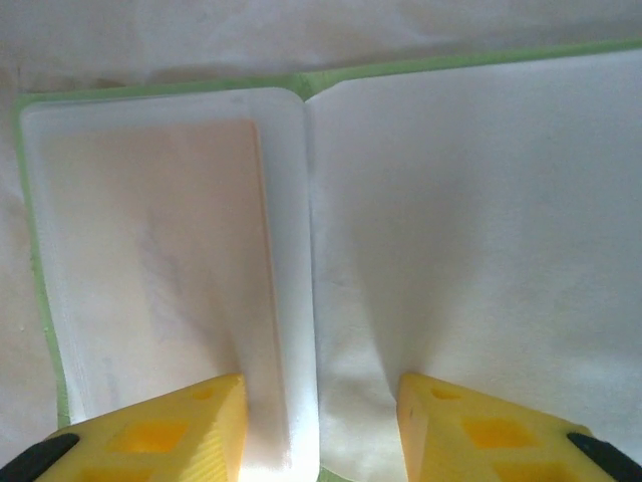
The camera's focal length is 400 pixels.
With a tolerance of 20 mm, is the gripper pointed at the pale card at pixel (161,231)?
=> no
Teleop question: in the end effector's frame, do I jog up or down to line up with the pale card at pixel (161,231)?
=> up
